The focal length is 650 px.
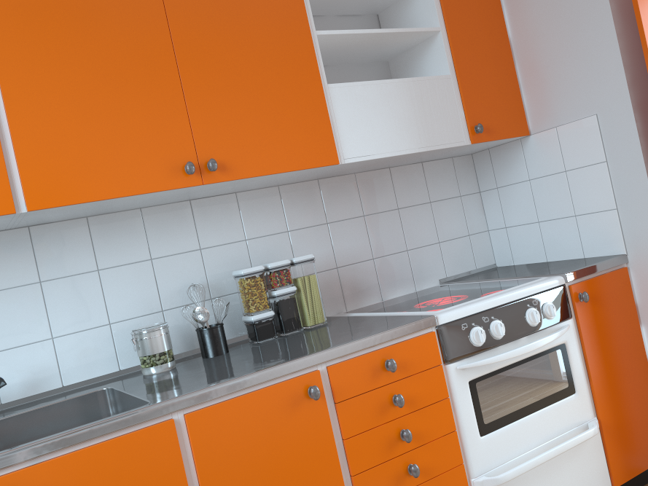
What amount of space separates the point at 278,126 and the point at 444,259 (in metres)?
1.15

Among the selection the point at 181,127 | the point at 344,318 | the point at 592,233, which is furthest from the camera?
the point at 592,233

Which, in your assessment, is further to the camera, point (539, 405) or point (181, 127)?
point (539, 405)

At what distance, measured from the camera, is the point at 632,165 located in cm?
245

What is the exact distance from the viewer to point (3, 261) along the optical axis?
2005 millimetres

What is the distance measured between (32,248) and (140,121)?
57 centimetres

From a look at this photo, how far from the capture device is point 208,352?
2.12 m

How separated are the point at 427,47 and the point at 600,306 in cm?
122

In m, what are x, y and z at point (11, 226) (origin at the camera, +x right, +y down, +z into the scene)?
(-0.97, -0.05, 1.96)

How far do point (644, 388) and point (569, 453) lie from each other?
0.48 meters

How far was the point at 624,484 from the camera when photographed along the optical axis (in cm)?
243

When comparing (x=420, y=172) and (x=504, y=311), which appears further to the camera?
(x=420, y=172)

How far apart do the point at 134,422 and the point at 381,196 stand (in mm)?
1592

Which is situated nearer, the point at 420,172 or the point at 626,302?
the point at 626,302

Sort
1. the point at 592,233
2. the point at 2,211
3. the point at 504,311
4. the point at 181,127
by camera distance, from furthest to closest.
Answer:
the point at 592,233, the point at 504,311, the point at 181,127, the point at 2,211

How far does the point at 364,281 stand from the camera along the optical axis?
107 inches

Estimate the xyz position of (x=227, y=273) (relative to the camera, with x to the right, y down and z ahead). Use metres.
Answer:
(-0.36, 0.11, 2.39)

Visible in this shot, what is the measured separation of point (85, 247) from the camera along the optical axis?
2140mm

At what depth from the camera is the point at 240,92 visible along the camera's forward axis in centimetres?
210

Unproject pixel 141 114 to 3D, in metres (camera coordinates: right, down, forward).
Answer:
(-0.55, -0.39, 1.92)

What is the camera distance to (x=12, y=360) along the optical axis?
6.52 feet

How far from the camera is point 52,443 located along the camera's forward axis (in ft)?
4.64

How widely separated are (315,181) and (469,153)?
83 centimetres
